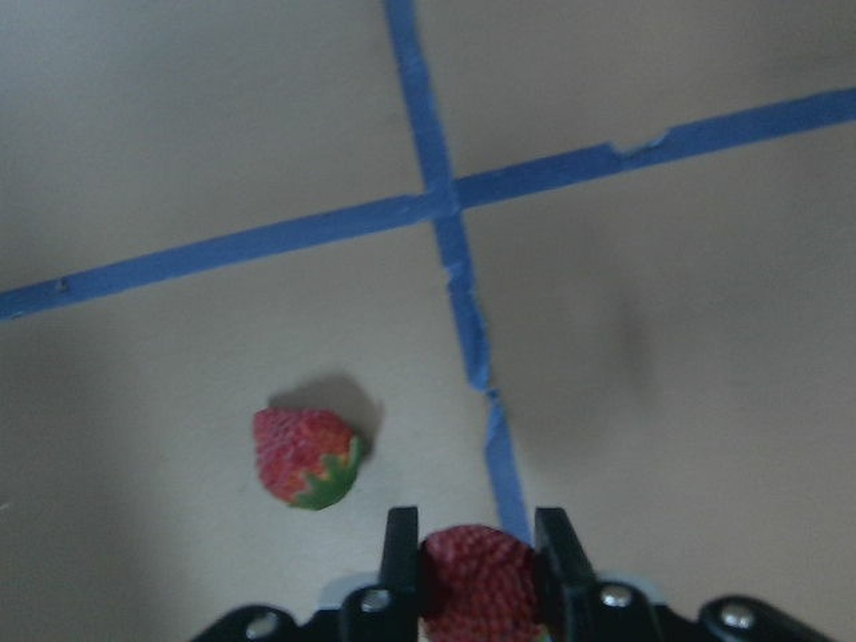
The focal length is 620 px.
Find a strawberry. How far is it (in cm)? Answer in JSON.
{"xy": [308, 448], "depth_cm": 18.5}
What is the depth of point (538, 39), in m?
0.187
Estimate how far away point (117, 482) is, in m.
0.224
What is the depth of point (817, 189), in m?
0.182
